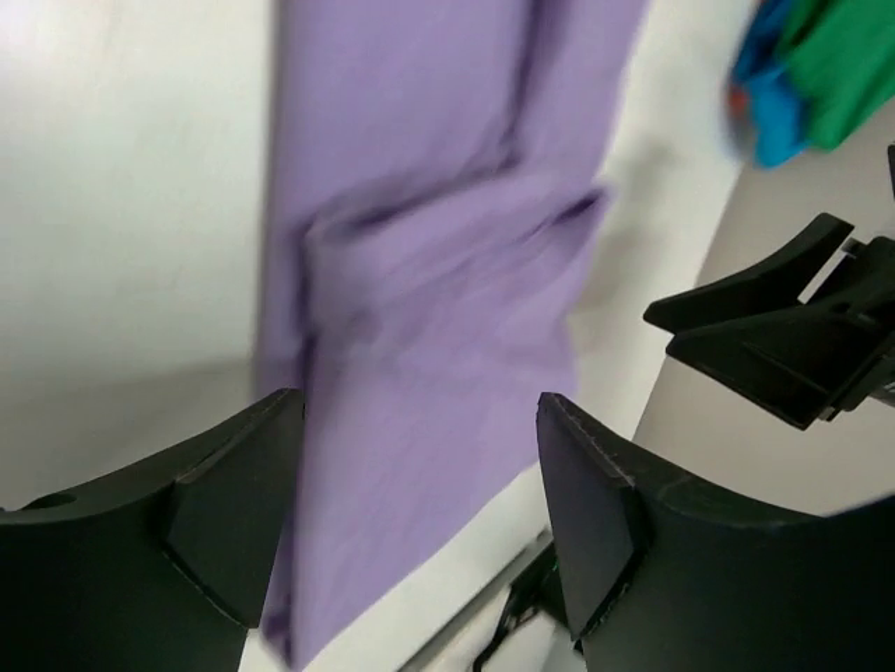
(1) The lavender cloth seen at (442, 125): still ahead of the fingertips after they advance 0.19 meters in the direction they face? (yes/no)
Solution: No
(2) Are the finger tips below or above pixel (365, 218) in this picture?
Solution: Below
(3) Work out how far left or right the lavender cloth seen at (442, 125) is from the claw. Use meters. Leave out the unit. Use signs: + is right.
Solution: 0.007
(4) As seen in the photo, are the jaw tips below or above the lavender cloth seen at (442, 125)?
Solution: Below
